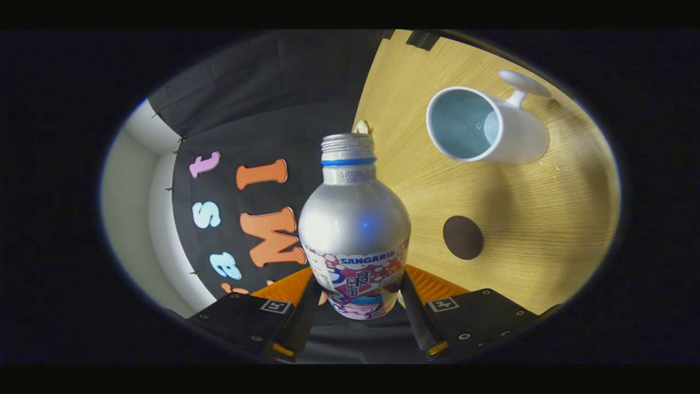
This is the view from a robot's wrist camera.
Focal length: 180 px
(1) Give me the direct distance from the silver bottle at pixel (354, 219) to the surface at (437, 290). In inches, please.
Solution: 2.8 in
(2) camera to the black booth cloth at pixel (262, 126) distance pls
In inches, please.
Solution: 23.7 in
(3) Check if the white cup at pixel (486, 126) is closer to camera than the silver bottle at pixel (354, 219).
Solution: No
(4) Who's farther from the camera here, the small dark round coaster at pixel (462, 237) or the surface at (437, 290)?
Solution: The small dark round coaster at pixel (462, 237)
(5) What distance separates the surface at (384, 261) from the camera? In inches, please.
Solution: 3.4 in
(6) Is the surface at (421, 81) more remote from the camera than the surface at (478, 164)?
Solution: Yes
